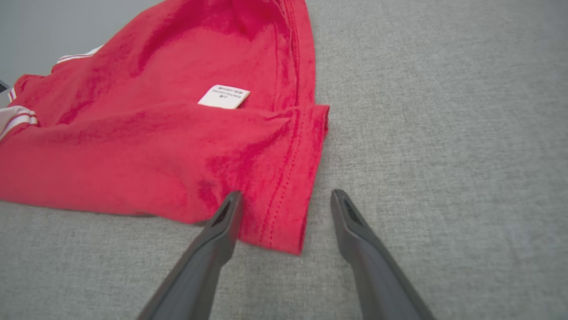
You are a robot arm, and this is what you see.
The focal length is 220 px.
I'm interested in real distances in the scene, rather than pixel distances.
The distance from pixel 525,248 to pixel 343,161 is 7.9 centimetres.
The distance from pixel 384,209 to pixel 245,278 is 7.0 centimetres.
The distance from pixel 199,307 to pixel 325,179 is 7.6 centimetres.
